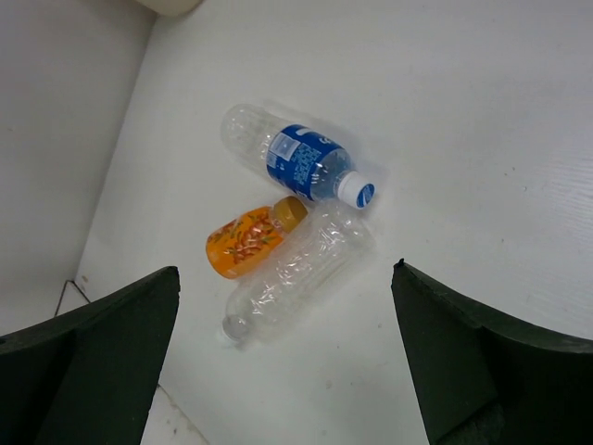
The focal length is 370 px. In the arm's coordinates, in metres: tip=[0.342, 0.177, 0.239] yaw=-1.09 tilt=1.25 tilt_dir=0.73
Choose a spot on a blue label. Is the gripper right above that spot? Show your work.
Blue label: pixel (297, 148)
Going straight down, the gripper lands at: (443, 302)
Offset right in the picture ≈ -0.100 m
Offset up in the picture ≈ 0.149 m
Picture right, in the arm's axes = (cos(yaw), sin(yaw)) = (cos(-1.09), sin(-1.09)) = (0.462, -0.887)
Picture up, in the arm's axes = (-sin(yaw), cos(yaw)) = (0.887, 0.462)
Move = offset right * picture right + offset up * picture up = -0.100 * (0.462, -0.887) + 0.149 * (0.887, 0.462) = (0.086, 0.158) m
Goal = tip + move = (0.342, 0.177) + (0.086, 0.158) = (0.428, 0.335) m
Length of the move = sqrt(0.086^2 + 0.158^2) = 0.180 m
Lined up (within 0.02 m)? 0.180 >= 0.02, so no
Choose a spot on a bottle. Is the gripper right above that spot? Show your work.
Bottle: pixel (279, 148)
Going straight down, the gripper lands at: (443, 302)
Offset right in the picture ≈ -0.123 m
Offset up in the picture ≈ 0.156 m
Picture right, in the arm's axes = (cos(yaw), sin(yaw)) = (cos(-1.09), sin(-1.09)) = (0.462, -0.887)
Picture up, in the arm's axes = (-sin(yaw), cos(yaw)) = (0.887, 0.462)
Move = offset right * picture right + offset up * picture up = -0.123 * (0.462, -0.887) + 0.156 * (0.887, 0.462) = (0.082, 0.181) m
Goal = tip + move = (0.342, 0.177) + (0.082, 0.181) = (0.424, 0.358) m
Length of the move = sqrt(0.082^2 + 0.181^2) = 0.199 m
Lined up (within 0.02 m)? 0.199 >= 0.02, so no
